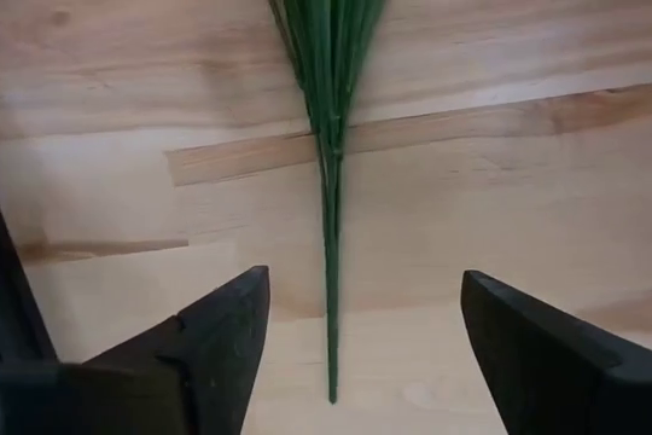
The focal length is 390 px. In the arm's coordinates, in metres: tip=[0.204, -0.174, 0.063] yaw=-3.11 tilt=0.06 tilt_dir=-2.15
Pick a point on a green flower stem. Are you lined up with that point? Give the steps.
Green flower stem: pixel (331, 242)
Spot straight below the gripper: (353, 218)
Gap right in the image: about -0.009 m
Gap up in the image: about -0.012 m
Image right, in the arm's axes = (cos(yaw), sin(yaw)) = (cos(-3.11), sin(-3.11)) = (-1.000, -0.032)
Image up, in the arm's axes = (-sin(yaw), cos(yaw)) = (0.032, -1.000)
Move = gap right * image right + gap up * image up = -0.009 * (-1.000, -0.032) + (-0.012) * (0.032, -1.000) = (0.009, 0.012) m
Goal = tip + move = (0.204, -0.174) + (0.009, 0.012) = (0.213, -0.162) m
Distance to move = sqrt(0.009^2 + 0.012^2) = 0.015 m
Lined up (within 0.02 m)? 0.015 < 0.02, so yes
